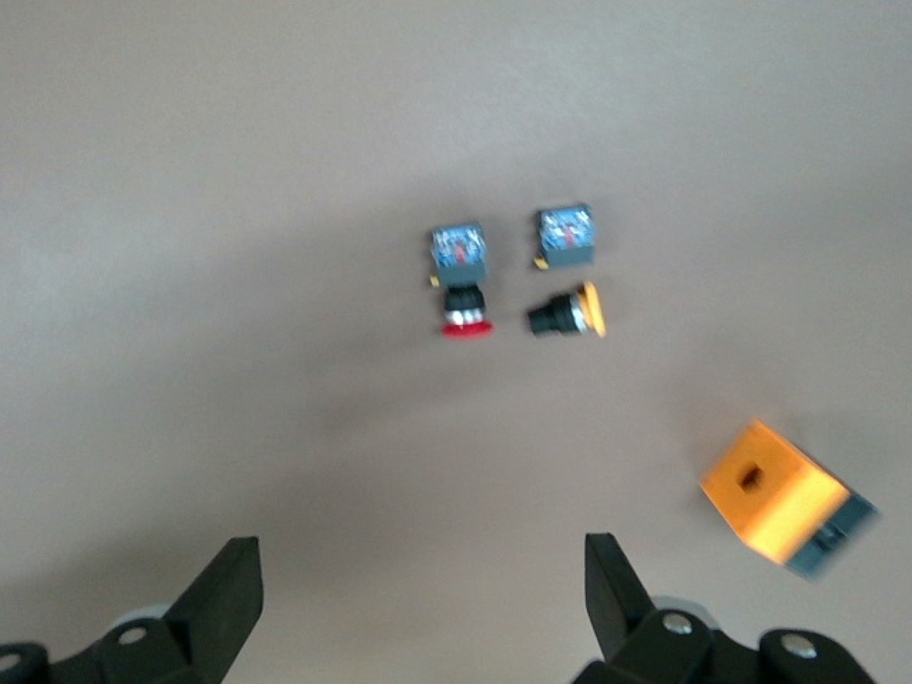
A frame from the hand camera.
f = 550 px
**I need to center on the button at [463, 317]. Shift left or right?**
Right.

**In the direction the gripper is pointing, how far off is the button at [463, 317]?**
22.8 centimeters.

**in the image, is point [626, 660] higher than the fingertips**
No.

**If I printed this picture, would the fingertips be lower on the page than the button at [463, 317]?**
Yes.

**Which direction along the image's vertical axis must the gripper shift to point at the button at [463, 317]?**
Up.

